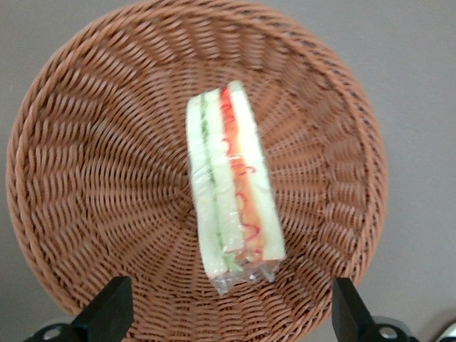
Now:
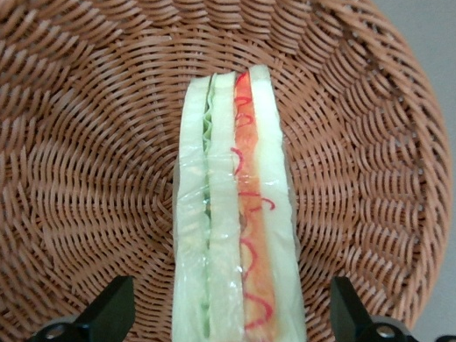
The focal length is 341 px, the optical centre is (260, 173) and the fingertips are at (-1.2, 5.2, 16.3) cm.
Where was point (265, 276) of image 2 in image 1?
[253, 211]
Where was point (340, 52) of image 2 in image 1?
[291, 62]
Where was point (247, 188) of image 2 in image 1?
[236, 162]
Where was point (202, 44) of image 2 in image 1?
[193, 72]
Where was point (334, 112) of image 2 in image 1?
[296, 105]
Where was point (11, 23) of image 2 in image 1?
[65, 80]
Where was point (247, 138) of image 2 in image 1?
[232, 130]
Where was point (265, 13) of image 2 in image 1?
[233, 44]
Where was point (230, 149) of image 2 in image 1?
[221, 139]
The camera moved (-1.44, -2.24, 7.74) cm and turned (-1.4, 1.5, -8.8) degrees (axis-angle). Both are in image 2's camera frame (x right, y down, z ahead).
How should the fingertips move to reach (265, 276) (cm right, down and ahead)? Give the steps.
Match in image 1: (253, 211)
Lens distortion: small
Without the rotation = (253, 211) rotated by (1.4, -1.5, 8.8) degrees = (239, 200)
Disparity in y = 200 - 276 = -76 px
Pixels from centre = 200 - 173 = 27 px
Depth = (focal length · move down - pixels from centre · move ahead) / disparity = (341 · (-2.24) - 27 · 7.74) / (-76) = (-763.84 - 208.98) / (-76) = -972.82 / (-76) = 12.8 cm
Right of the camera = (x - centre x) · depth / focal length = (265 - 260) · 12.8 / 341 = 0.2 cm
Down from the camera = (y - centre y) · depth / focal length = (276 - 173) · 12.8 / 341 = 3.9 cm
Offset = (right, down, depth) - fingertips = (0.2, 3.9, 12.8) - (-1.2, 5.2, 16.3) = (1.4, -1.3, -3.5) cm
Between the fingers? no
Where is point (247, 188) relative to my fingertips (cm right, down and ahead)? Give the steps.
Match in image 1: (236, 162)
Lens distortion: small
Without the rotation = (236, 162) rotated by (1.4, -1.5, 8.8) degrees = (230, 149)
Disparity in y = 149 - 188 = -39 px
Pixels from centre = 149 - 173 = -24 px
Depth = (focal length · move down - pixels from centre · move ahead) / disparity = (341 · (-2.24) - (-24) · 7.74) / (-39) = (-763.84 - (-185.76)) / (-39) = -578.08 / (-39) = 14.8 cm
Right of the camera = (x - centre x) · depth / focal length = (247 - 260) · 14.8 / 341 = -0.6 cm
Down from the camera = (y - centre y) · depth / focal length = (188 - 173) · 14.8 / 341 = 0.7 cm
Offset = (right, down, depth) - fingertips = (-0.6, 0.7, 14.8) - (-1.2, 5.2, 16.3) = (0.6, -4.5, -1.5) cm
Between the fingers? no
